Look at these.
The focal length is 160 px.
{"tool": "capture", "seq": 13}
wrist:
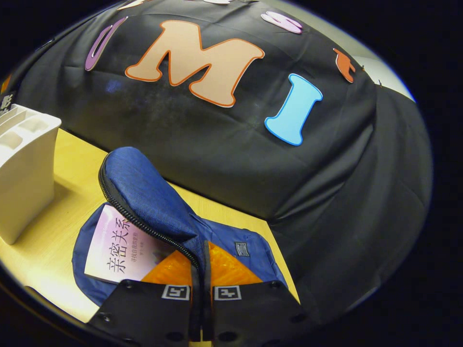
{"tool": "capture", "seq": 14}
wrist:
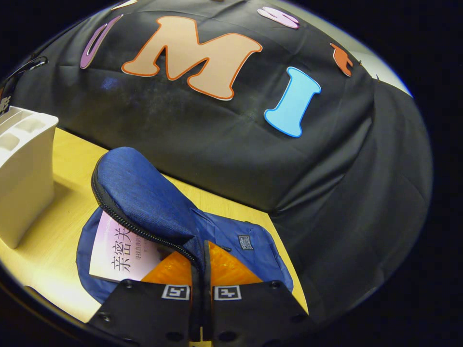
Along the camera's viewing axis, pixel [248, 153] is 534 mm out.
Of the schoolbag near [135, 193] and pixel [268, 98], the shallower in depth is the schoolbag near [135, 193].
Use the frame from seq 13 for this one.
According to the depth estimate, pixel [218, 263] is 95 mm from the camera.
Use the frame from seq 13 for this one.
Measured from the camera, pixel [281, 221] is 688 mm away.
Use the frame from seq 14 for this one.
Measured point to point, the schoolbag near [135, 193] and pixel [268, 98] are 502 mm apart.
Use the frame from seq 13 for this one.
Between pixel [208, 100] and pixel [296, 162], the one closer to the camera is pixel [208, 100].
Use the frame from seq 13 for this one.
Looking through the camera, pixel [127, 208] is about 83 mm away.
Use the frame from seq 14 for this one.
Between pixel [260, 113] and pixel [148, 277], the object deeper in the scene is pixel [260, 113].
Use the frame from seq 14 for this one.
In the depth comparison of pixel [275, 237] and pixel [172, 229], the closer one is pixel [172, 229].
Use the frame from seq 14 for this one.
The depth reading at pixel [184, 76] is 362 mm.
